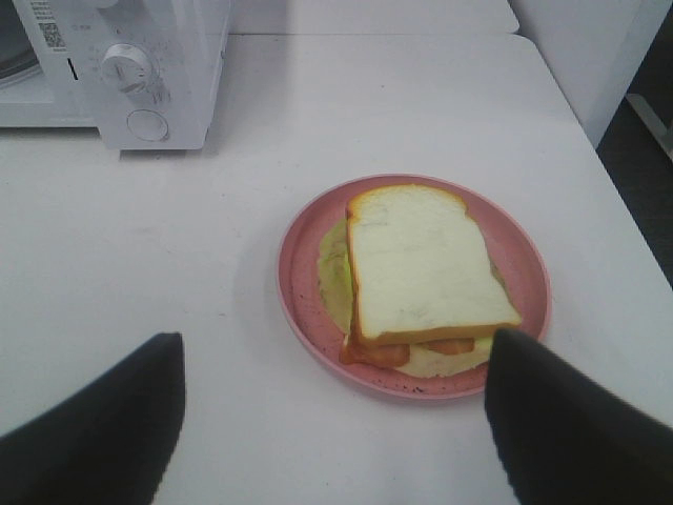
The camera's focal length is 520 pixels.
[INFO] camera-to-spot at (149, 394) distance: 0.098 m
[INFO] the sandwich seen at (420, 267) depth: 0.380 m
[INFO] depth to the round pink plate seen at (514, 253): 0.439 m
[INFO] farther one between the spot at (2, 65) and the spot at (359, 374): the spot at (2, 65)
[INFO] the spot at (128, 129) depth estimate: 0.489 m
